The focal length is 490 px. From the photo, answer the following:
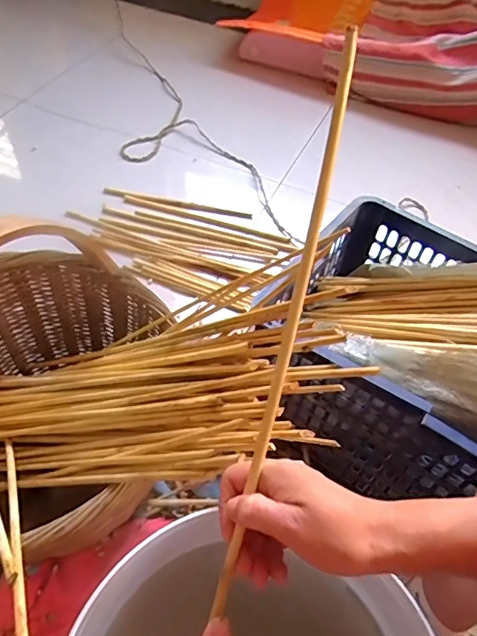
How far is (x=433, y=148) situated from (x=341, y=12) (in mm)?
559

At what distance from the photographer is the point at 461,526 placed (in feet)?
0.975

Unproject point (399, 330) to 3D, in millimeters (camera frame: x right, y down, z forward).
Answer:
(223, 18, 683)

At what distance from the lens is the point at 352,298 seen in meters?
0.754

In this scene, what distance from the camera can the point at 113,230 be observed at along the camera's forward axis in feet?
3.624

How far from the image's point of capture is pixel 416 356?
60.4cm

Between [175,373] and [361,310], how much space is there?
321 mm

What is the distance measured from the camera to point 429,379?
0.584 metres

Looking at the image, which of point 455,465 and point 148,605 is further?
point 455,465

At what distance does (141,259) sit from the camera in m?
1.067

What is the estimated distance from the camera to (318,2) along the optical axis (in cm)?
162.9

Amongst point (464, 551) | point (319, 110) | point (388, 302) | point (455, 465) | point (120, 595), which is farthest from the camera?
point (319, 110)

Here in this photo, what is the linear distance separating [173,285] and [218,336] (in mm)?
508

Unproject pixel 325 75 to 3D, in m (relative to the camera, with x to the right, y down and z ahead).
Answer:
(0.269, -0.747, 1.523)

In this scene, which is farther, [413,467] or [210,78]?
[210,78]

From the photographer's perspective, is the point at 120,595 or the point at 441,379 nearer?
the point at 120,595

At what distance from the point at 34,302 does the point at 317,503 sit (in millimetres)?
624

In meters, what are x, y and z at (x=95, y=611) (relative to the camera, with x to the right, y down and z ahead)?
(-0.129, 0.266, 0.447)

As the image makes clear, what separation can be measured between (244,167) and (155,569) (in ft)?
3.448

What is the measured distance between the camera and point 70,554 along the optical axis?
66.4 cm

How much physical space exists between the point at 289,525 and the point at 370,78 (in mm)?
1481

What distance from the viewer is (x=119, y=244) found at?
3.565 ft

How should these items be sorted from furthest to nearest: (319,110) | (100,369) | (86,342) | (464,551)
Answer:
(319,110) > (86,342) > (100,369) > (464,551)
